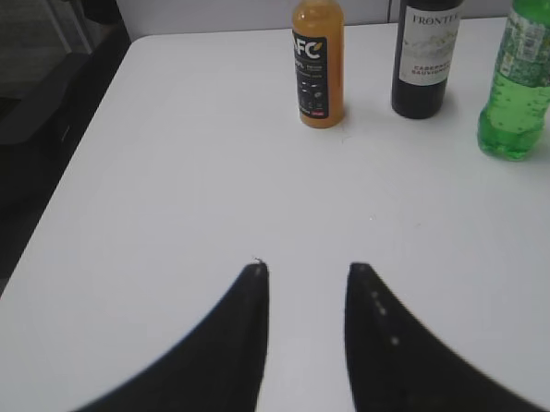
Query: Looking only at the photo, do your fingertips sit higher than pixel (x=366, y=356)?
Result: yes
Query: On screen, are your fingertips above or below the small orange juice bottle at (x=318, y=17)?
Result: below
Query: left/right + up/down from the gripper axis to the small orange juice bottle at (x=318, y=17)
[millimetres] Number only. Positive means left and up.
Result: (-15, 64)
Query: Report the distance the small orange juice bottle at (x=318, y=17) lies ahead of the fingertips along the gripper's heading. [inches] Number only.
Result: 14.0
